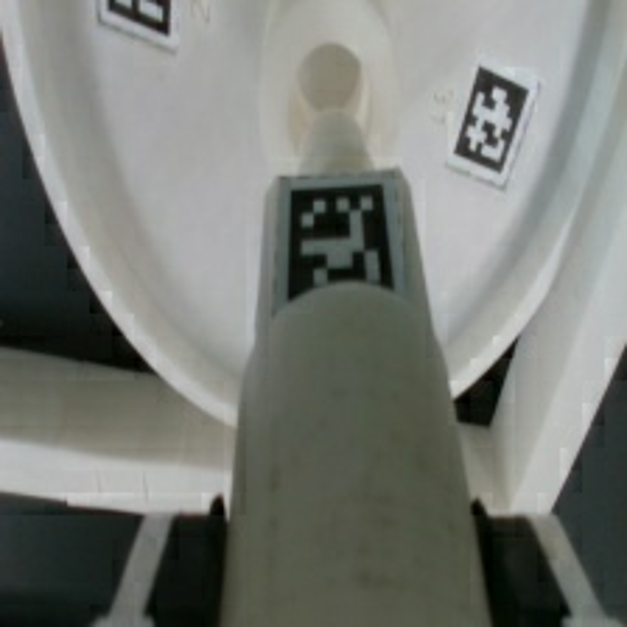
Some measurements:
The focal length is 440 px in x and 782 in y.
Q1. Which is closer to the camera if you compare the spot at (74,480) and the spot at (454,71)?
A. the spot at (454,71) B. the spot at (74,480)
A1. A. the spot at (454,71)

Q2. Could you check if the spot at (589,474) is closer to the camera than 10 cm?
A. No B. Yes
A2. A. No

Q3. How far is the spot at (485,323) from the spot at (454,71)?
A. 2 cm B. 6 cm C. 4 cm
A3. B. 6 cm

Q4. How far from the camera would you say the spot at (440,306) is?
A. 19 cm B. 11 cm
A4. A. 19 cm

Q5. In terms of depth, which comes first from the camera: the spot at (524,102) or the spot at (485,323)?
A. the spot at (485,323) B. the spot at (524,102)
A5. B. the spot at (524,102)

